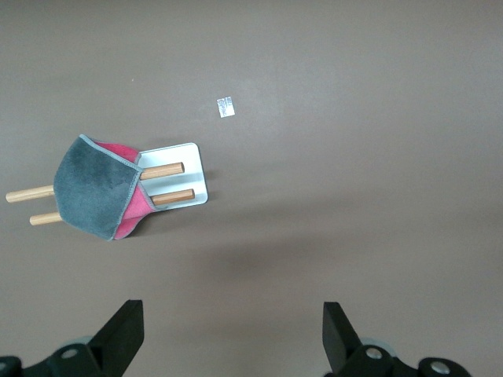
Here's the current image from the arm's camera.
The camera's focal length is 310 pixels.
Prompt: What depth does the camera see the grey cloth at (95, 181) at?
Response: 40.2 centimetres

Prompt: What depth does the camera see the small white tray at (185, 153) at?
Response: 51.9 centimetres

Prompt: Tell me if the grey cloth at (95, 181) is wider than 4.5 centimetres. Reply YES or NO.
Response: YES

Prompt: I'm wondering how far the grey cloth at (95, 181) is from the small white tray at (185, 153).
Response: 15.9 centimetres

